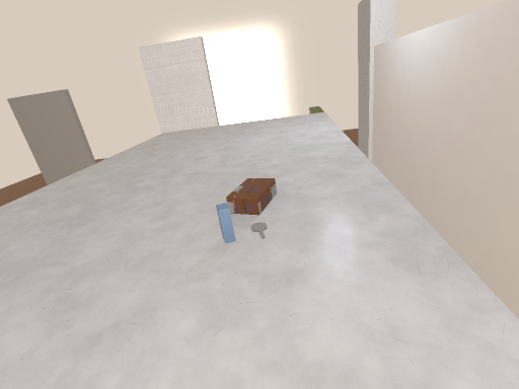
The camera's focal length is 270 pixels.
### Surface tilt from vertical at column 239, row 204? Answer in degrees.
Roughly 0 deg

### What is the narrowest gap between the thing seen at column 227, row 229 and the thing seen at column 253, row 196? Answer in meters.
Roughly 0.065 metres

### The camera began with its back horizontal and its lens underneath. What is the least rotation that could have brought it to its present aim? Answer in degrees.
Roughly 68 deg

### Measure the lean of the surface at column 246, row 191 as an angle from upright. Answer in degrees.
Roughly 90 deg

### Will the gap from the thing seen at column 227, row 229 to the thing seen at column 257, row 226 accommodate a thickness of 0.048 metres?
No

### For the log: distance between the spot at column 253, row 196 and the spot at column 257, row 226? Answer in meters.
Roughly 0.063 metres

